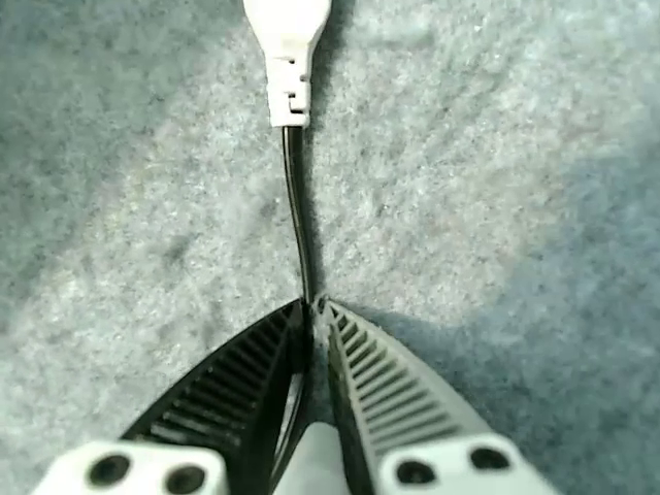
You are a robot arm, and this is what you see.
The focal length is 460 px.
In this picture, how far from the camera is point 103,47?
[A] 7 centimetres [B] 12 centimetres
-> [B] 12 centimetres
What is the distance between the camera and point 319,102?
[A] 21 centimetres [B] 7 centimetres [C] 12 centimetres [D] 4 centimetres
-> [C] 12 centimetres
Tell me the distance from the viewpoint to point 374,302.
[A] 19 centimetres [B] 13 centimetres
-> [B] 13 centimetres
